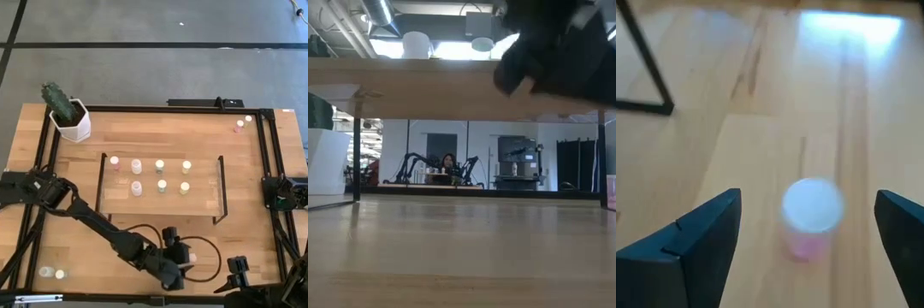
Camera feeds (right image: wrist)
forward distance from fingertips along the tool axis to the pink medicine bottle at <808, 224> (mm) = 8
